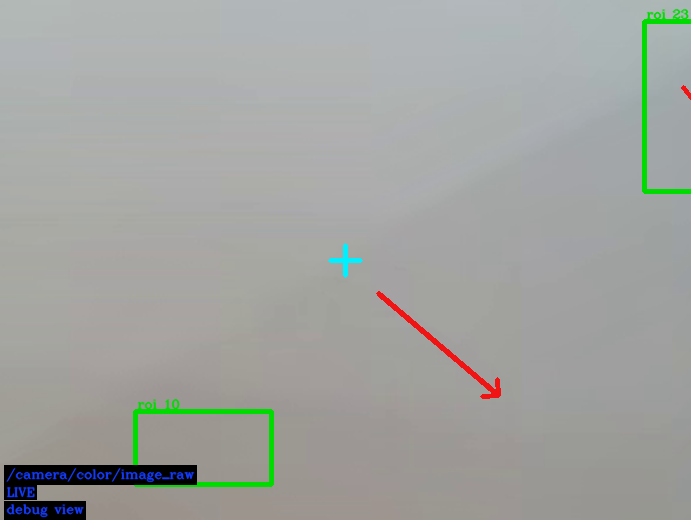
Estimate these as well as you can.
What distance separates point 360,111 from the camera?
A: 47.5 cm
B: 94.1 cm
A
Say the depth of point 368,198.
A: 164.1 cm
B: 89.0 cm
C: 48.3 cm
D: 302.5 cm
C
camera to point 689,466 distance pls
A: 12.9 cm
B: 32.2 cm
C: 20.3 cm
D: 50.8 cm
D
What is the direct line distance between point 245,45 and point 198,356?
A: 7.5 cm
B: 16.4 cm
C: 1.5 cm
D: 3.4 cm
B
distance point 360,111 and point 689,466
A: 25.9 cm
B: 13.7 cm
A
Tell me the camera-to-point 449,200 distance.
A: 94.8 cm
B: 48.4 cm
B
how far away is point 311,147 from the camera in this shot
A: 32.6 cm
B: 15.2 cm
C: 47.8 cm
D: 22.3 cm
C
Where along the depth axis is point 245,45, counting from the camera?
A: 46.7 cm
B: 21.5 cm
A
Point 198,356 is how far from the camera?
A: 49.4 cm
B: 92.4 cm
A
